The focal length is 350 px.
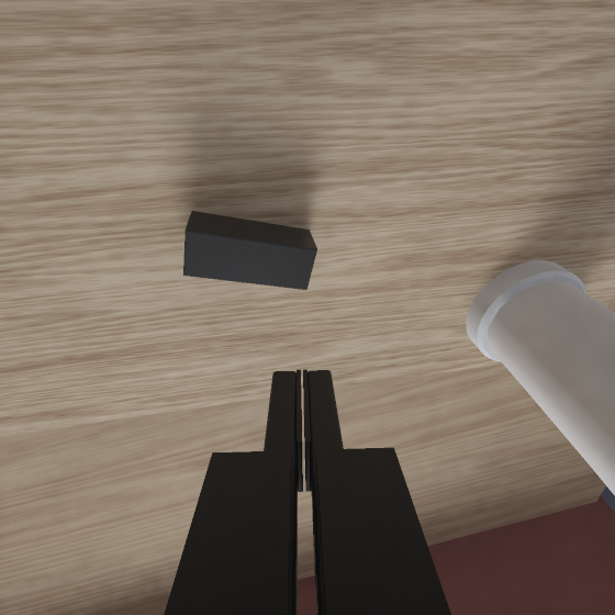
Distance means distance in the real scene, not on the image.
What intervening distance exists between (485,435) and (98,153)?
17.50 inches

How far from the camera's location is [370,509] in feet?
0.221

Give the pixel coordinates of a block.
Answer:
(247,252)

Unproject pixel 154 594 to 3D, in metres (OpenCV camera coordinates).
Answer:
(-0.218, 0.409, 0.502)

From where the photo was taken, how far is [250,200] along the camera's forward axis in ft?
0.700

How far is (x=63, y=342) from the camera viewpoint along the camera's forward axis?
248 millimetres

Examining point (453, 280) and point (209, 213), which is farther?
point (453, 280)

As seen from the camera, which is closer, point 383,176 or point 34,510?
point 383,176

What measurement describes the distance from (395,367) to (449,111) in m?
0.201

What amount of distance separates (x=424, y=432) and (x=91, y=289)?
0.339 metres

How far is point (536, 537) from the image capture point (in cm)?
54.0

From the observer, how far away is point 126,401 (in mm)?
288

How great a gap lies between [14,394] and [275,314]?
207 millimetres

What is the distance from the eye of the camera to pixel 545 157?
227mm

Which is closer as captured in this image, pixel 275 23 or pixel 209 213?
pixel 275 23

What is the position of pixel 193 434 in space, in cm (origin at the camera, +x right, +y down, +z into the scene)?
(-10.5, 11.7, 32.4)

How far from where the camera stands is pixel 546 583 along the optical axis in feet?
1.625

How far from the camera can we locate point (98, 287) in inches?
9.02
